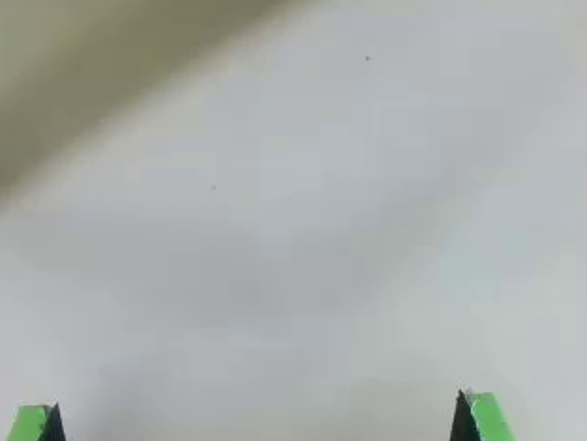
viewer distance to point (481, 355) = 22.7 cm
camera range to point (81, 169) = 24.3 cm
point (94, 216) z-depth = 24.1 cm
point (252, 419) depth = 23.0 cm
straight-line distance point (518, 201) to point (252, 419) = 12.2 cm
